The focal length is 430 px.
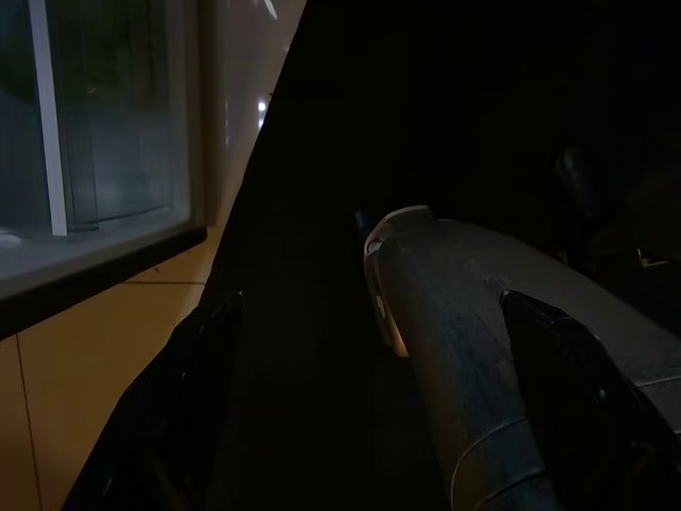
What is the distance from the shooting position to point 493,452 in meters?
0.102

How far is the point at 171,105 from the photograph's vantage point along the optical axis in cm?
50.1

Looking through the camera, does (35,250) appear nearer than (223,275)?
Yes

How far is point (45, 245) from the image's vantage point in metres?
0.311

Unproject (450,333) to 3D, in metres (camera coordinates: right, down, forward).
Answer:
(0.035, 0.024, 0.133)

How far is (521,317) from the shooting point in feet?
0.323

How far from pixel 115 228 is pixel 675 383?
0.400 metres

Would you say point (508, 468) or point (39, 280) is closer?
point (508, 468)

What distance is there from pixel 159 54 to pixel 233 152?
0.475 ft

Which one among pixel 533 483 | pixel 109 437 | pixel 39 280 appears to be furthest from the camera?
pixel 39 280

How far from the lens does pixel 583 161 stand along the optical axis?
1.875 feet

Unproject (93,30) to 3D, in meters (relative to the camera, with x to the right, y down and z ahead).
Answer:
(-0.218, -0.202, 0.377)

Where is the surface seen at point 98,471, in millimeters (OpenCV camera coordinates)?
(-34, 31, 61)

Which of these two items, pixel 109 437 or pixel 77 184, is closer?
pixel 109 437

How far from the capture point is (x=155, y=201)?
482mm

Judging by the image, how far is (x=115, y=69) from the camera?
0.414 metres

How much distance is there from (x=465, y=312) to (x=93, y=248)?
0.996ft

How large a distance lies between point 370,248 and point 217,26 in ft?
1.353

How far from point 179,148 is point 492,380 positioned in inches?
19.11

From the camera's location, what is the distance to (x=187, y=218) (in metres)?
0.520

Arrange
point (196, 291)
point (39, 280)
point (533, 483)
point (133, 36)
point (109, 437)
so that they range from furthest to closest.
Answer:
1. point (196, 291)
2. point (133, 36)
3. point (39, 280)
4. point (533, 483)
5. point (109, 437)

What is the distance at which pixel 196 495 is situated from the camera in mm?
76

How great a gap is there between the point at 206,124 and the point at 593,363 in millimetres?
573
